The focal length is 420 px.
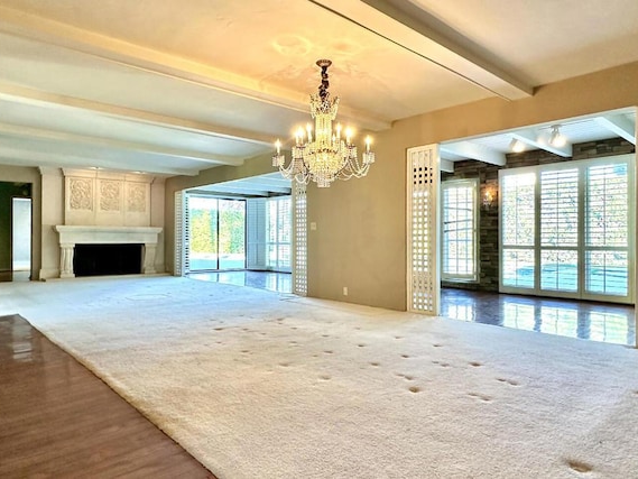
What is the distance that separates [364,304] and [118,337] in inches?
142

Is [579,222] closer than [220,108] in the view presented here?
No

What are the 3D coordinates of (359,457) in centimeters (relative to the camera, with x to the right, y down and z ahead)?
(19, 104, 201)

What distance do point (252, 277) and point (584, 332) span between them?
8065mm

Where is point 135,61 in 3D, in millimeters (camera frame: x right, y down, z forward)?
(-1674, -1621, 3768)

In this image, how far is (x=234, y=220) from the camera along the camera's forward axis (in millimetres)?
14261

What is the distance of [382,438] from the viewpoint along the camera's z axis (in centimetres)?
221

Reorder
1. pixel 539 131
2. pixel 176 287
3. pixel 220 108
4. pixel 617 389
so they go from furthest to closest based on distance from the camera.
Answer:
pixel 176 287
pixel 539 131
pixel 220 108
pixel 617 389

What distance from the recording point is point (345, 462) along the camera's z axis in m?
1.95

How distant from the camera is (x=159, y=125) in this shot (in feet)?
19.5

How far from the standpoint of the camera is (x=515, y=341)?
171 inches

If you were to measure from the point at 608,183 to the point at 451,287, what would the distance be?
11.6 ft

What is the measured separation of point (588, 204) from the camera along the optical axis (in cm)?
754

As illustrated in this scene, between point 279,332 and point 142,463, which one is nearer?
point 142,463

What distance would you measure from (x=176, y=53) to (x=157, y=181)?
8905 mm

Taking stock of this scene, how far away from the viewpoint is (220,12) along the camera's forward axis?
316 centimetres

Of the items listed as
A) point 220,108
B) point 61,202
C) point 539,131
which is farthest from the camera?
point 61,202

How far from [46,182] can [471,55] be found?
10425 mm

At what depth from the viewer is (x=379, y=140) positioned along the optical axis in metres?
6.47

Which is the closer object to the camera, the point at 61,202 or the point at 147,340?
the point at 147,340

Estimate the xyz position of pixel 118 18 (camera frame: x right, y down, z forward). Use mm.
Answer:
(-1560, -1715, 3213)

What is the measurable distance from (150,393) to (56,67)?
11.3 feet

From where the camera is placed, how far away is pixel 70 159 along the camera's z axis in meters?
9.17
